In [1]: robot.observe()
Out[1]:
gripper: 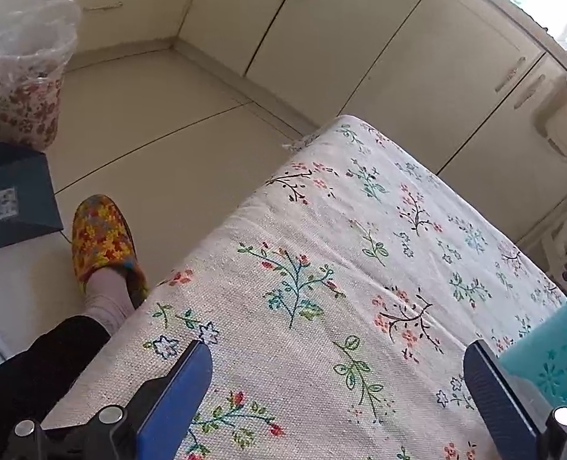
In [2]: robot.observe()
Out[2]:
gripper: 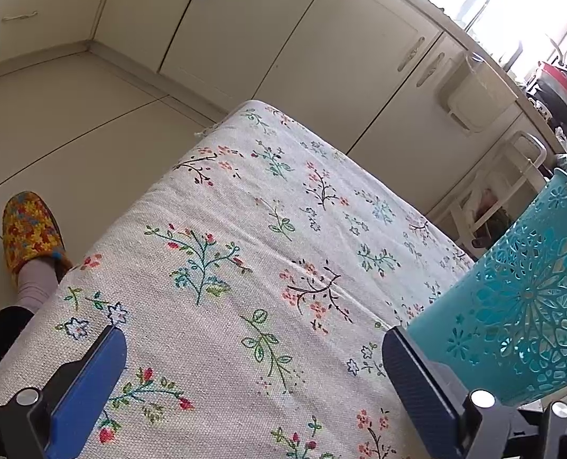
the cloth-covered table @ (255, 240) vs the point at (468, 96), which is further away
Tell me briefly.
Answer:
The more distant is the point at (468, 96).
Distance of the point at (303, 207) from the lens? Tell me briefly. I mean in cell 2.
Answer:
About 24.7 centimeters from the camera.
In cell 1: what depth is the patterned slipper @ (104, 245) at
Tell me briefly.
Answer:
46.9 centimeters.
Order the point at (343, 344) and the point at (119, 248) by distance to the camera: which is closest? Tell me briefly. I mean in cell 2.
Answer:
The point at (119, 248) is nearer.
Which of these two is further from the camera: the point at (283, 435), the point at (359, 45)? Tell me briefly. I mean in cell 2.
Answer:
The point at (359, 45) is the farther one.
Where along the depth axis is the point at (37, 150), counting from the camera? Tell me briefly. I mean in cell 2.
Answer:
About 63.4 centimeters.
